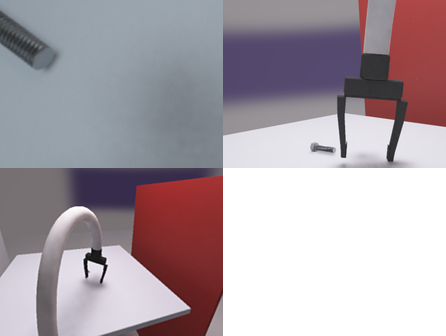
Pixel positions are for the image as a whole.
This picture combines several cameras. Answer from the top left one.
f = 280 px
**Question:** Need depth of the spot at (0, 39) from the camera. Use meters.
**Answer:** The depth is 0.131m.

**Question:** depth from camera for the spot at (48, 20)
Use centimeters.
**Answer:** It's 14.0cm away.

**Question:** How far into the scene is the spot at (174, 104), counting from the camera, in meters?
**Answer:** 0.120m from the camera.

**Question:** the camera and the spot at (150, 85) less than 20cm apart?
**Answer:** yes

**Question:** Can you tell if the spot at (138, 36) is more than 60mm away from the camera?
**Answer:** yes

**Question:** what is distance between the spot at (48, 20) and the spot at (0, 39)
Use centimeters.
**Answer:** They're about 2.3cm apart.

